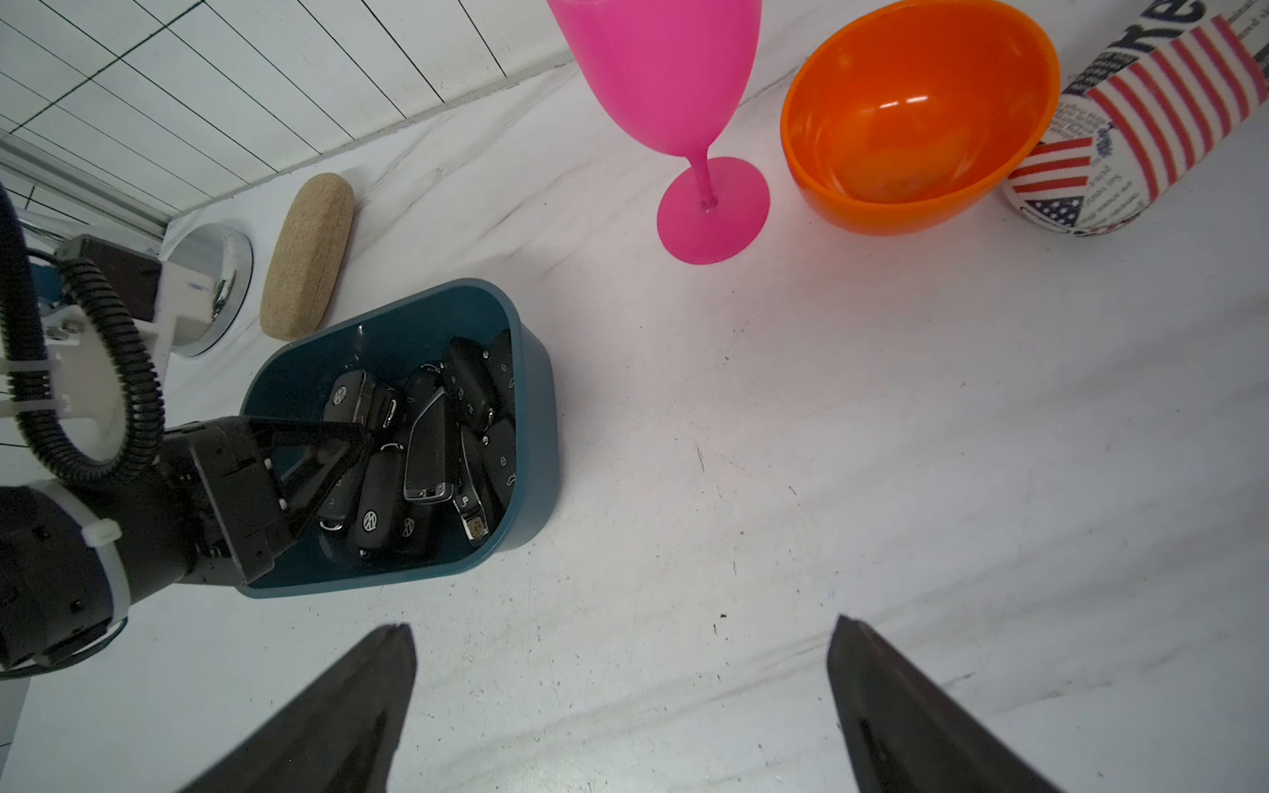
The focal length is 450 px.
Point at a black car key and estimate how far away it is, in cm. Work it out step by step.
Location: (469, 384)
Edges: (455, 337), (483, 429)
Size in pixels = √((483 - 455)² + (429 - 337)²) = 96 px
Physical size ≈ 6.5 cm
Distance = focal length · physical size / size in pixels = 450 · 6.5 / 96 = 30.5 cm
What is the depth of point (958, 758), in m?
0.06
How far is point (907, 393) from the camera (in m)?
0.23
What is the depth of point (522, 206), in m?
0.37
